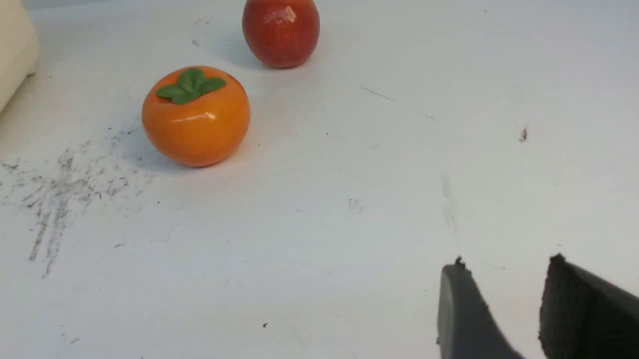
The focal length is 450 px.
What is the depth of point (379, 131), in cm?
38.2
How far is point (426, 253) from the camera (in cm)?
28.3
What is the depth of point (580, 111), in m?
0.373
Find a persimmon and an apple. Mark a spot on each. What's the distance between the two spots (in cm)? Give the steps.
Persimmon: at (196, 108), depth: about 33.3 cm
Apple: at (280, 21), depth: about 43.3 cm
Offset in the image plane: about 11.3 cm
Depth offset = 43.3 - 33.3 = 10.0 cm
Straight-line distance = sqrt(offset in the image plane^2 + depth offset^2) = sqrt(11.3^2 + 10.0^2) = 15.1 cm
